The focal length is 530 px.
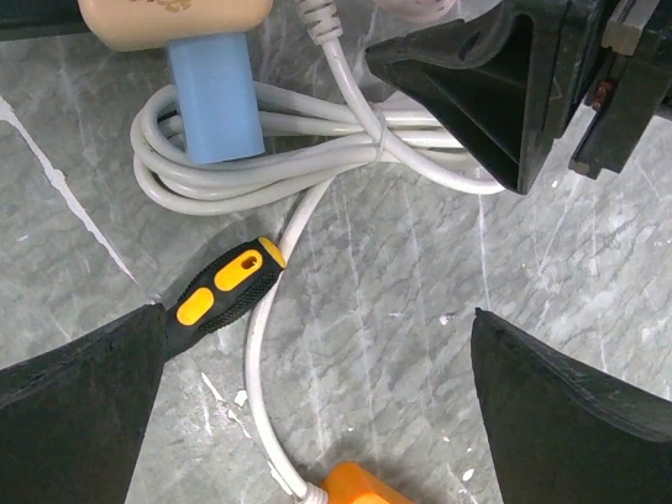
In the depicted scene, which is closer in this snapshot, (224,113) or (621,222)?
(224,113)

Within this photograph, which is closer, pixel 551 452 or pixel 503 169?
pixel 551 452

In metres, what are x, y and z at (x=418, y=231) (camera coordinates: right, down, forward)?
(0.042, -0.010, 0.273)

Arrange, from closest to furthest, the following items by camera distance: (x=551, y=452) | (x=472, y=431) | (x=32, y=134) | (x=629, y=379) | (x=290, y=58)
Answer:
1. (x=551, y=452)
2. (x=32, y=134)
3. (x=290, y=58)
4. (x=472, y=431)
5. (x=629, y=379)

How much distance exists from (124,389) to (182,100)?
10.4 cm

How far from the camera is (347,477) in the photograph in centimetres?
26.6

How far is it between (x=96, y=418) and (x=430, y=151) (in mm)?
198

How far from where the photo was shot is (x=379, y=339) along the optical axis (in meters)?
0.275

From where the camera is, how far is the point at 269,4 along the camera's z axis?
165 mm

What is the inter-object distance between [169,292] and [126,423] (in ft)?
0.397

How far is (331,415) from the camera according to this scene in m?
0.272

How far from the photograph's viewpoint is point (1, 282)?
0.218 m

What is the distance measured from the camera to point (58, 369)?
97 mm

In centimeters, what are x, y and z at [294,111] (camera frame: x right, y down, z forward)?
(-1.8, -6.0, 23.0)

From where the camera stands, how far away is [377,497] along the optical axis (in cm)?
25.3

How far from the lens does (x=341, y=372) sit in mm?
270

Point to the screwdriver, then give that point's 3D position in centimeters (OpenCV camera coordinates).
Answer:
[229, 283], at (-4.4, 1.3, 22.2)

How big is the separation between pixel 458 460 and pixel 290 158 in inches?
7.68
